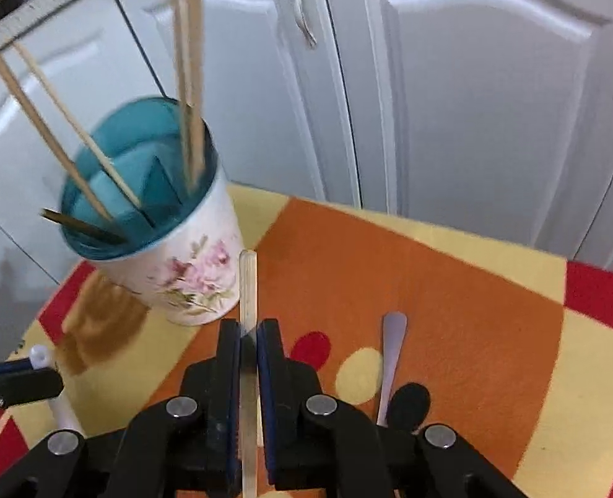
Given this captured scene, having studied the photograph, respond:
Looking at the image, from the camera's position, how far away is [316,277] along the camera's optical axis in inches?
12.06

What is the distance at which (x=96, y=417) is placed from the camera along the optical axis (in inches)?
10.05

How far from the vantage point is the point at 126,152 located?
0.883ft

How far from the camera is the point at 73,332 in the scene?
12.24 inches

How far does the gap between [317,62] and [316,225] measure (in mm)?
342

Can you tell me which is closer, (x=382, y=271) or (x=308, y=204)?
(x=382, y=271)

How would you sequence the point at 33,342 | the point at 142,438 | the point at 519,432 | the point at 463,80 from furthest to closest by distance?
the point at 463,80, the point at 33,342, the point at 519,432, the point at 142,438

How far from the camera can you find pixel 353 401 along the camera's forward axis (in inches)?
9.46

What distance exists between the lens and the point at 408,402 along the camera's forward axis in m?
0.233

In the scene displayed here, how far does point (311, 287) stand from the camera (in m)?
0.301

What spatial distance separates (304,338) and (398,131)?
430mm

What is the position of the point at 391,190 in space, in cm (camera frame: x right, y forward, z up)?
(16.3, 70.8, 10.8)

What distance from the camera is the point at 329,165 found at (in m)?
0.739

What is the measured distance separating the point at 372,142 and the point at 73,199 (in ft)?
1.673

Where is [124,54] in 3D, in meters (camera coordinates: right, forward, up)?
(-0.368, 0.658, 0.412)

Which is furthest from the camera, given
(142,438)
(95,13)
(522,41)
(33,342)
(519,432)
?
(95,13)

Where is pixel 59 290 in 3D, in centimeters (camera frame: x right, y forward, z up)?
(-26.3, 34.7, -4.8)

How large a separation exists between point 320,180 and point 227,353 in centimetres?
71.5

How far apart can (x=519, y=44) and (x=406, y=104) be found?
20.9 cm

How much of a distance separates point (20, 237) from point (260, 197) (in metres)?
0.539

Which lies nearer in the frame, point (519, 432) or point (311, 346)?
point (519, 432)

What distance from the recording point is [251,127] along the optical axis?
2.472ft

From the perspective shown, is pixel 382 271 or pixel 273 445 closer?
pixel 273 445
